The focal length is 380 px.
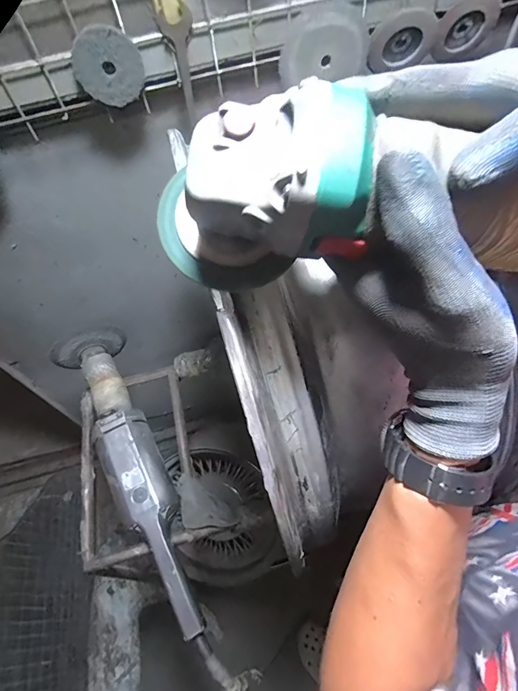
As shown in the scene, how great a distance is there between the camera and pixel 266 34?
51.7 cm

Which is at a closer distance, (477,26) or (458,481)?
(458,481)

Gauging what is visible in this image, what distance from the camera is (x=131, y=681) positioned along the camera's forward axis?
1.055 meters

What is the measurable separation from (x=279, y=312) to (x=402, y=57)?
53.3cm

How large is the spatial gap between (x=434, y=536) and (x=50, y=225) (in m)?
0.738

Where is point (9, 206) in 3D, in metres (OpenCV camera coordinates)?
(-0.419, -0.234, 0.636)

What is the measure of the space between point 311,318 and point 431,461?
0.447ft

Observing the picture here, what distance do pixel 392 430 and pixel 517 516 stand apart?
0.671ft

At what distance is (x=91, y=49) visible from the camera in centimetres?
46.9

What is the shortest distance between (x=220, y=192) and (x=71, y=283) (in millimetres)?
711

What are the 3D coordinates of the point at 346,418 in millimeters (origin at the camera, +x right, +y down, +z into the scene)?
(73, 60, 315)

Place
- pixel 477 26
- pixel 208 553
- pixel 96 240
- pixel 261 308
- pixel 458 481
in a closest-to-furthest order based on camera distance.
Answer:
pixel 458 481
pixel 261 308
pixel 477 26
pixel 96 240
pixel 208 553

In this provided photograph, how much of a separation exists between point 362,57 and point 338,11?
6.9 cm

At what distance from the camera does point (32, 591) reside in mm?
1176

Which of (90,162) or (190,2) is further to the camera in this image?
(90,162)

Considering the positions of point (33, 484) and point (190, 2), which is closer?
point (190, 2)

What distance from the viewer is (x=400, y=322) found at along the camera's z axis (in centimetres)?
19.6

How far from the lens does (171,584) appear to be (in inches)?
21.28

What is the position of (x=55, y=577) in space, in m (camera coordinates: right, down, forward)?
(-0.646, 0.737, 1.206)

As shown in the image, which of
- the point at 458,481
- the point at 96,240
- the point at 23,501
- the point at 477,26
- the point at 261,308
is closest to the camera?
the point at 458,481

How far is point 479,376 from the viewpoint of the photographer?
191 mm

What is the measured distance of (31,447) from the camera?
147.4 cm

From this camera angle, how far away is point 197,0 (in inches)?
18.76
